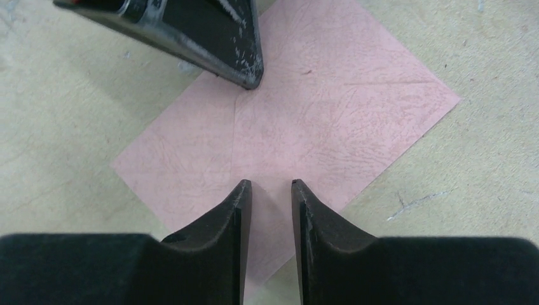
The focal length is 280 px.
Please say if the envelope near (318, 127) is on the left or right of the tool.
right
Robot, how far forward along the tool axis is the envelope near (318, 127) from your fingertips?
approx. 3.4 cm
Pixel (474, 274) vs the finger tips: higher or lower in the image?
lower
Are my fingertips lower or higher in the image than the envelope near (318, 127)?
lower
